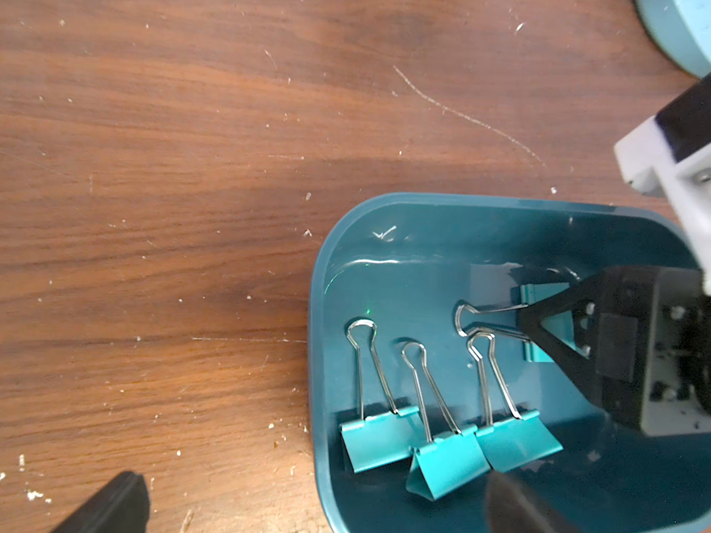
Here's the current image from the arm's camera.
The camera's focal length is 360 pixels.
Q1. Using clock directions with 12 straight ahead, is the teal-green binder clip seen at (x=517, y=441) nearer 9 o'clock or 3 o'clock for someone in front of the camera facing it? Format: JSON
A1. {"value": "9 o'clock"}

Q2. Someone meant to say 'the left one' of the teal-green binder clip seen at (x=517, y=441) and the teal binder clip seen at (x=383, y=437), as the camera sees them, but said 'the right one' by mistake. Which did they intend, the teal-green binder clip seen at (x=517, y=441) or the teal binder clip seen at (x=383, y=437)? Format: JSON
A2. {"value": "the teal binder clip"}

